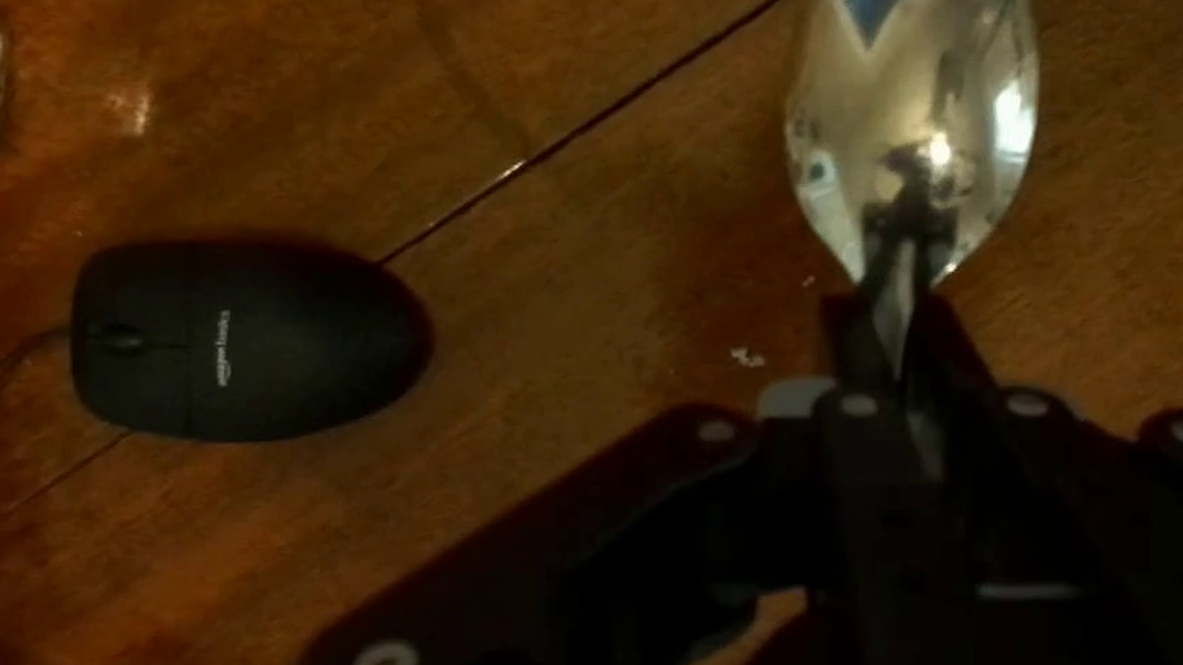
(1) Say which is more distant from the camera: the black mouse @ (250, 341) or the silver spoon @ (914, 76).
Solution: It would be the black mouse.
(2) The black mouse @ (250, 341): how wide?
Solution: My estimate is 6.1 cm.
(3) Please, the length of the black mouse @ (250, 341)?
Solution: 10.6 cm or so.
